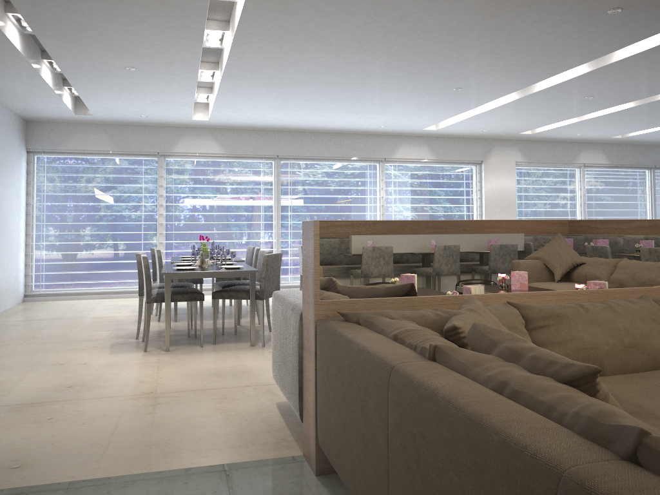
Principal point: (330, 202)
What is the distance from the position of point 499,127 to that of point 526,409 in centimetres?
807

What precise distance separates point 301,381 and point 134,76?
4.20 m

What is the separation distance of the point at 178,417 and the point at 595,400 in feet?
7.86

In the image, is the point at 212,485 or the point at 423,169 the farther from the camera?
the point at 423,169

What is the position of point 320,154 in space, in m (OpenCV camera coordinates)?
(-0.15, -0.76, 9.01)

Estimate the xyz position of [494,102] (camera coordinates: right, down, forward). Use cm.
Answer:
(210, -128, 729)

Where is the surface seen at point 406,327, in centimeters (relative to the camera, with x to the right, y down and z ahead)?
(25, 40, 184)

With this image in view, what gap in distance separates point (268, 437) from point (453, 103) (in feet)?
17.2

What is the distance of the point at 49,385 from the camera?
3594 mm

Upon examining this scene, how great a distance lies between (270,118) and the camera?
7.86 m

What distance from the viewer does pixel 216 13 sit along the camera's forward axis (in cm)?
470

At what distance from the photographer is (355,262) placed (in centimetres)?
233

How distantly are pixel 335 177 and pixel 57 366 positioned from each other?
18.9 feet

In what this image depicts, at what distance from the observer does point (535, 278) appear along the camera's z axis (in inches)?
100

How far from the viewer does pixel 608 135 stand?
31.2 ft

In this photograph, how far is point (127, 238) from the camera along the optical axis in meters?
8.36

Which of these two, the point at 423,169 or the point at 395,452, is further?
the point at 423,169

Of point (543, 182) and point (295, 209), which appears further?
point (543, 182)

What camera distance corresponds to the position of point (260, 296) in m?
4.76

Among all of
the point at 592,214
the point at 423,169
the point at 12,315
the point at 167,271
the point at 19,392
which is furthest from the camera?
the point at 592,214

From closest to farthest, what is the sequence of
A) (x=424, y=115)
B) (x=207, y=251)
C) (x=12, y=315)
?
(x=207, y=251), (x=12, y=315), (x=424, y=115)

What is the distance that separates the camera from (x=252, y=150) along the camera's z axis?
8736 millimetres

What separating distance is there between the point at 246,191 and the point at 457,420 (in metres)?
7.90
